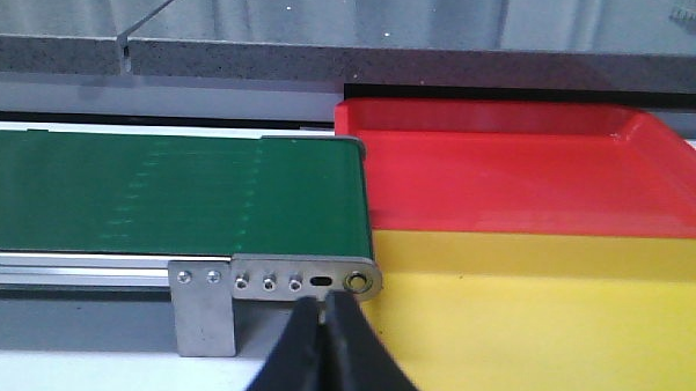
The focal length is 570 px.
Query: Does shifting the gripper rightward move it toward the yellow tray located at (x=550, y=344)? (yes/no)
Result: yes
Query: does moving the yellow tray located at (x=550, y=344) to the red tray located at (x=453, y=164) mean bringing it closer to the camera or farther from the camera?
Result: farther
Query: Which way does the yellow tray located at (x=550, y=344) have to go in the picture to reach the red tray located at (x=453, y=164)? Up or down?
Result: up
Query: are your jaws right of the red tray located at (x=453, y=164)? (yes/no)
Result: no
